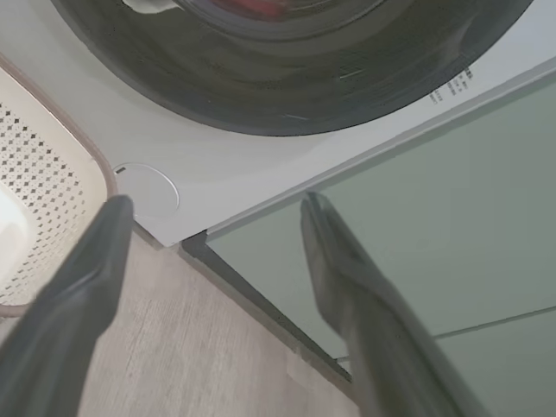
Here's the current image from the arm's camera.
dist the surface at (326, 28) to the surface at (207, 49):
0.133m
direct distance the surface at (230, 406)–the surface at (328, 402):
0.361m
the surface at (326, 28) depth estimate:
0.462m
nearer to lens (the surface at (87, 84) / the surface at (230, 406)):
The surface at (87, 84)
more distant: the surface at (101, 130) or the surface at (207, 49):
The surface at (101, 130)
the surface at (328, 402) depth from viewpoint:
1.047m
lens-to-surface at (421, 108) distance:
0.514m
